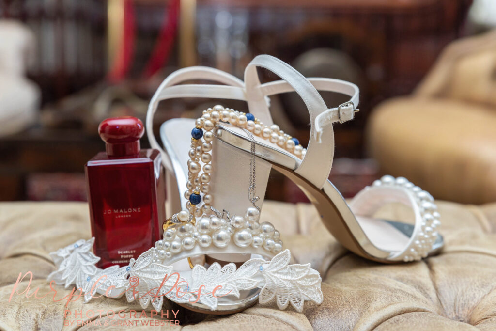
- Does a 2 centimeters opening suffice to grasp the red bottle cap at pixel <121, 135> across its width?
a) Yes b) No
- b)
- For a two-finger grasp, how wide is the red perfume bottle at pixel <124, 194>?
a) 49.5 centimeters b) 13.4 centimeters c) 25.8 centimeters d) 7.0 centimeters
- d)
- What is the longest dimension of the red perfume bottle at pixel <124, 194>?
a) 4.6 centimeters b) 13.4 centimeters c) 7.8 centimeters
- b)
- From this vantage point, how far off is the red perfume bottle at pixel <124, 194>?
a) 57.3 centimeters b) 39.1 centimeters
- a)
